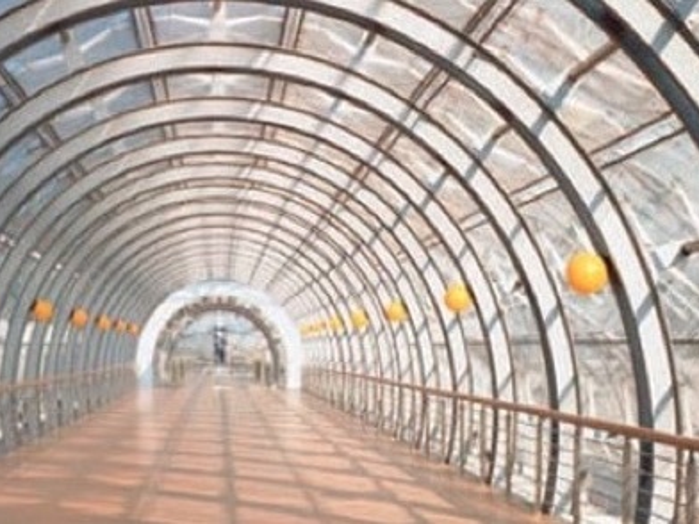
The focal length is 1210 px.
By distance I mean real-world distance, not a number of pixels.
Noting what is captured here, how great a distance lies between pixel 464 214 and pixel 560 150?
24.7 feet

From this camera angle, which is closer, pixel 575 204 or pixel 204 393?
pixel 575 204

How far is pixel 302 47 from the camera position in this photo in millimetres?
13251

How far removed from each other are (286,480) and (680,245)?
4414 millimetres

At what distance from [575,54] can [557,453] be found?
347 cm

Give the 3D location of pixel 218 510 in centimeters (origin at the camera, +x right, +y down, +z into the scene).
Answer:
(-103, 196, 945)

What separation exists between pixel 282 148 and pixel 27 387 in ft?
16.6

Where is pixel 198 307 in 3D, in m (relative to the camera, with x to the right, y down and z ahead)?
(-6.17, 1.86, 49.18)

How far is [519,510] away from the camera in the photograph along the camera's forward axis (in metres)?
10.2

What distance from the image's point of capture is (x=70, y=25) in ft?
31.9

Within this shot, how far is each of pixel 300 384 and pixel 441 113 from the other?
3288 cm

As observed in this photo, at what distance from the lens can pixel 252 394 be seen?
36.2 meters

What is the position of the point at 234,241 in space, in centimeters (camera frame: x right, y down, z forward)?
(-310, -55, 3243)

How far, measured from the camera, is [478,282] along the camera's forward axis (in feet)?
55.0

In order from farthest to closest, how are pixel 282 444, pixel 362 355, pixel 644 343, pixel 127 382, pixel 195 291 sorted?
pixel 195 291 → pixel 127 382 → pixel 362 355 → pixel 282 444 → pixel 644 343

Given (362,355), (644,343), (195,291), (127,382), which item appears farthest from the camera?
(195,291)

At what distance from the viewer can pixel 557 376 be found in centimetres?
1328

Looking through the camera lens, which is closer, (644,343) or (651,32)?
(651,32)

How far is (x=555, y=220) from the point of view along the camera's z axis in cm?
1667

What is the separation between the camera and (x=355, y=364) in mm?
34859

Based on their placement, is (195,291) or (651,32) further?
(195,291)

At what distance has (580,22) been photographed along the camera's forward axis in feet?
33.2

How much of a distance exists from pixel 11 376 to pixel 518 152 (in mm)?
9012
